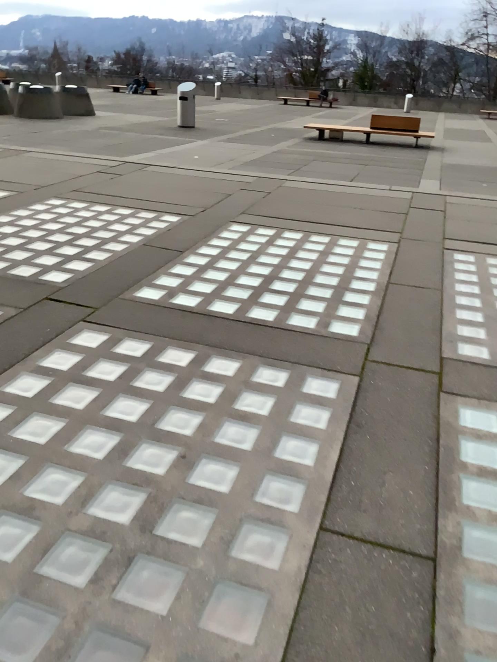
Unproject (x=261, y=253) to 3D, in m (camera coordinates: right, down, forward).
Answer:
(0.12, -0.59, 4.65)

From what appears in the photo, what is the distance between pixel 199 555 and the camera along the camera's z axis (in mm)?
1806

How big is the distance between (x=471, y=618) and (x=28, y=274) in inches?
139

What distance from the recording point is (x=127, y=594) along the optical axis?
1663mm

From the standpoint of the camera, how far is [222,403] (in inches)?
104

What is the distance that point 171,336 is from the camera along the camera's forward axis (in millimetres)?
3238

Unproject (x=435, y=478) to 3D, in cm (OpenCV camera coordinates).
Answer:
(75, 62, 220)

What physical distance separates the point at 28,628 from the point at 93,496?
53 cm

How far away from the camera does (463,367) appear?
303 centimetres

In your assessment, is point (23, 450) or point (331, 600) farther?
point (23, 450)

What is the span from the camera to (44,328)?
3250 millimetres

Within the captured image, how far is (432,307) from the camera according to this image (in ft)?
12.5

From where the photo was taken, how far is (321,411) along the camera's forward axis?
2.61 m

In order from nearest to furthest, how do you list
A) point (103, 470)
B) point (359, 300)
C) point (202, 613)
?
point (202, 613) < point (103, 470) < point (359, 300)

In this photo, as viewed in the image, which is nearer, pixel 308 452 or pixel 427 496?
pixel 427 496

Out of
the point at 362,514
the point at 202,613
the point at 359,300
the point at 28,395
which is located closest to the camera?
the point at 202,613

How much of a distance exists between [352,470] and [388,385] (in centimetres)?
76

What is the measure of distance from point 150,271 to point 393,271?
6.28ft

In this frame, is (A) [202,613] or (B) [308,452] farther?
(B) [308,452]

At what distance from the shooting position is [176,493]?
6.74 ft

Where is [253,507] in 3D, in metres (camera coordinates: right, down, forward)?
(0.02, 0.67, 2.01)

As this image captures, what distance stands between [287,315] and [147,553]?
203 cm

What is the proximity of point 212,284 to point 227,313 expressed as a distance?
0.49 meters
